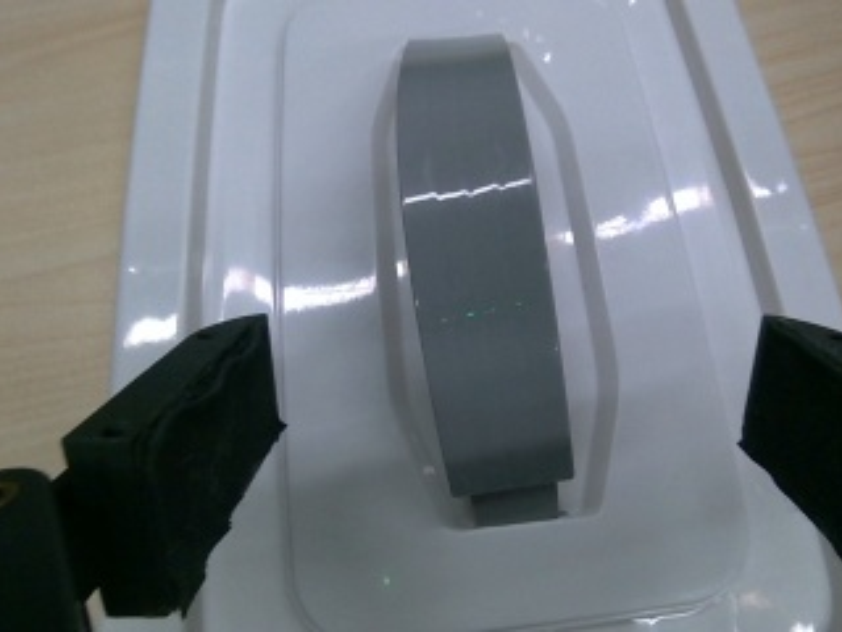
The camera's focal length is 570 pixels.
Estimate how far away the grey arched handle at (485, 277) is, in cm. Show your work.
Actual size ≈ 2.4 cm
Edges: (414, 288), (547, 269)
Apparent size = √((547 - 414)² + (288 - 269)²) = 134 px
Depth = focal length · actual size / apparent size = 570 · 2.4 / 134 = 10.2 cm
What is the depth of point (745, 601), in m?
0.125
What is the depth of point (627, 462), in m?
0.131
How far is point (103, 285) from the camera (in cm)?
13.9
